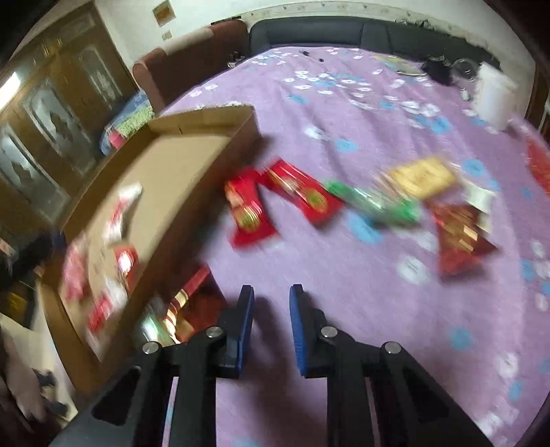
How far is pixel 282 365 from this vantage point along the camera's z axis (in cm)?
10.7

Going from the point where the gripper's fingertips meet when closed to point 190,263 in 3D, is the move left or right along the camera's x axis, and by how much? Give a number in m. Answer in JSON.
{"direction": "left", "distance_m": 0.062}

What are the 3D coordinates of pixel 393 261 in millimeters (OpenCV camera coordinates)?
(80, 16, 122)

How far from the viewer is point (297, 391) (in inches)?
3.82

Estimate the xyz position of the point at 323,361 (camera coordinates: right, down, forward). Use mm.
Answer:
(19, 45, 66)

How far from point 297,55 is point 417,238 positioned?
513mm

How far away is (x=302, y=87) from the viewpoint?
0.853 feet

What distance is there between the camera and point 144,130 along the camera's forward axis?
0.254 metres

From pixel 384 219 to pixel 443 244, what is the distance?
48mm

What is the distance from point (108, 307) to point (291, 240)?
0.529 ft

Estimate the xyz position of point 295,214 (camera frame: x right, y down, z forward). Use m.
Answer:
(0.018, -0.017, 0.155)

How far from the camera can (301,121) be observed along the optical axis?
207 millimetres

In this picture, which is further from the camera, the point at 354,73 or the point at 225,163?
the point at 354,73

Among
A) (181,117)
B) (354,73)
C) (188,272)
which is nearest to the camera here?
(188,272)

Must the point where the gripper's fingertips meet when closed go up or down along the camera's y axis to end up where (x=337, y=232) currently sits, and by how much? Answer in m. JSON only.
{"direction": "up", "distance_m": 0.040}

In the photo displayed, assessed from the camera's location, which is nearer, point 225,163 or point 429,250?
point 429,250

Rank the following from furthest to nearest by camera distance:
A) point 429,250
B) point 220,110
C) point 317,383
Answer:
point 220,110
point 429,250
point 317,383

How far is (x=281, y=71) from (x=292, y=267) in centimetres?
39.1

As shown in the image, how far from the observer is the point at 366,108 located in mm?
202

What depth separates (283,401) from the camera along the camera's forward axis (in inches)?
3.75

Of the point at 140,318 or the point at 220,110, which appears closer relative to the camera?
the point at 140,318

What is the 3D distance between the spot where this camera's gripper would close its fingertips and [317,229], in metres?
0.054

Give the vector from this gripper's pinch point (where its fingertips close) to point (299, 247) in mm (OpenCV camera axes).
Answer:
(18, -29, 12)

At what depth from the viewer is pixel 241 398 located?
9.9 centimetres

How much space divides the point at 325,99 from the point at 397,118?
9.7cm

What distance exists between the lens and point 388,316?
0.107 m

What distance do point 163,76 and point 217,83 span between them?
0.960 metres
